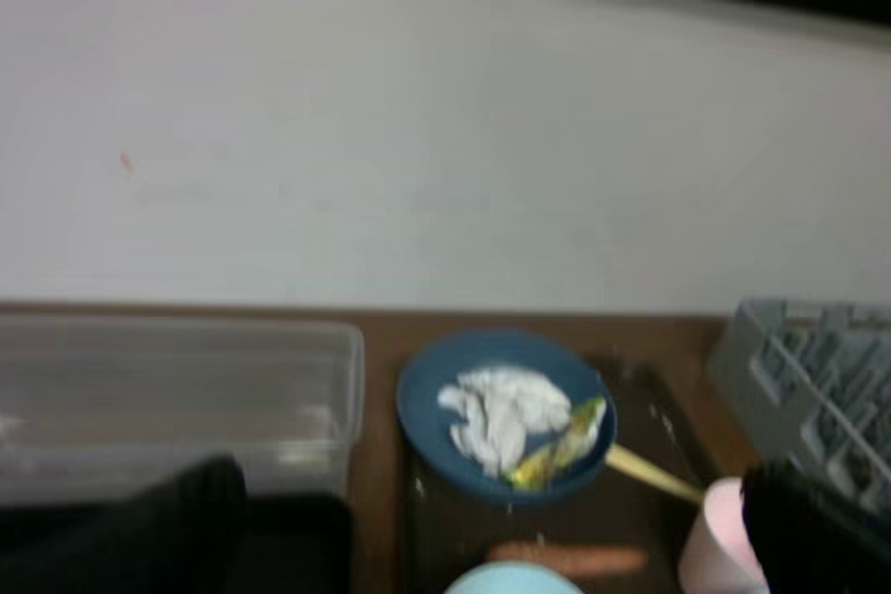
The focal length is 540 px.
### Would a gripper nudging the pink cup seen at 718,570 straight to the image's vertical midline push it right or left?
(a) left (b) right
a

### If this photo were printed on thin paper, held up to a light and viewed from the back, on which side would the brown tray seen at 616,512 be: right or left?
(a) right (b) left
b

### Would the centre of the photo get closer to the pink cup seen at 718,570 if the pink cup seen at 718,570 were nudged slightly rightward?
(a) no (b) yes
a

